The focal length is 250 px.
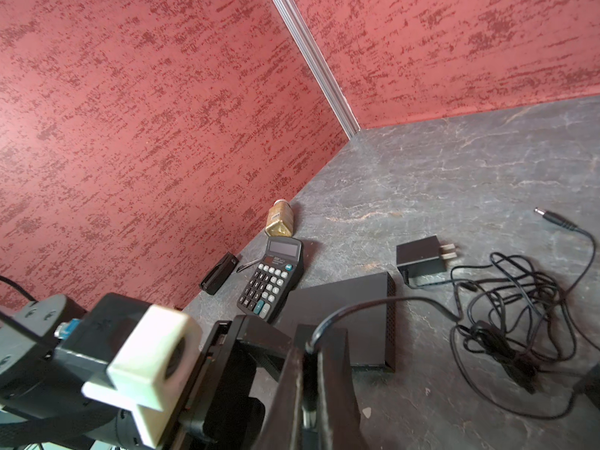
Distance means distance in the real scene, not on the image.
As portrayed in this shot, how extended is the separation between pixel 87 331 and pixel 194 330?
4.5 cm

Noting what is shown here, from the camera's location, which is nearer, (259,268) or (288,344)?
(288,344)

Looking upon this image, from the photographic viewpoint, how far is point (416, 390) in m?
0.23

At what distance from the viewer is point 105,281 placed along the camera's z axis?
0.63 metres

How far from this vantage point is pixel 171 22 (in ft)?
1.90

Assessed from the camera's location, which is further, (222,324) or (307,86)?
(307,86)

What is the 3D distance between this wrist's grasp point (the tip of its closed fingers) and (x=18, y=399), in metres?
0.18

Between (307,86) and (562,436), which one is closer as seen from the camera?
(562,436)

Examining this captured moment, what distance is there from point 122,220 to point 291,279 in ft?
1.52

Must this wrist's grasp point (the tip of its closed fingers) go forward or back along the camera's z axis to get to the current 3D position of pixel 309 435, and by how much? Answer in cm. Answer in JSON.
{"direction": "back", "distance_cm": 3.4}

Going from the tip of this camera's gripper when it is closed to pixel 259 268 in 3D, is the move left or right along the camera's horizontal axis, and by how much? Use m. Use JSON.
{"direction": "left", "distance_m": 0.081}

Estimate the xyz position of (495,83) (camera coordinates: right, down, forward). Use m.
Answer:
(0.345, -0.234, 0.432)

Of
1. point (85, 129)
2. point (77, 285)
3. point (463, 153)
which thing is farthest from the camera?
point (77, 285)

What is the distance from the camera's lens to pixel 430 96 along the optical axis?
0.55 metres

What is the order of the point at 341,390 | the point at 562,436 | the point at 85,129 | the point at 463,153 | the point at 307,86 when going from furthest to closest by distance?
1. the point at 307,86
2. the point at 85,129
3. the point at 463,153
4. the point at 562,436
5. the point at 341,390

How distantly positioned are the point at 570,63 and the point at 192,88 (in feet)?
2.34

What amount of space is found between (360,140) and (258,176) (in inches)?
12.12

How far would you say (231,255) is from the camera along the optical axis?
2.100 ft

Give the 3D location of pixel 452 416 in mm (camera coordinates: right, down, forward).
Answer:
(123, 144, 204)

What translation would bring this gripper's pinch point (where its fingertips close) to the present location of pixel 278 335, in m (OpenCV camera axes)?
(-0.016, 0.026, 0.089)

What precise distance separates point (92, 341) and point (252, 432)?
0.13 metres

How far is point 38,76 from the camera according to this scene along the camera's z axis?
0.51m

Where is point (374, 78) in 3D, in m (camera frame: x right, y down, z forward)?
(0.190, -0.348, 0.626)

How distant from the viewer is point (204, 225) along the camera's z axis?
700 mm

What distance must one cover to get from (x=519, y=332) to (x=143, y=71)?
77.4 cm

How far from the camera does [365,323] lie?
28.0 centimetres

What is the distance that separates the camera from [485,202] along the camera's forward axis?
1.047ft
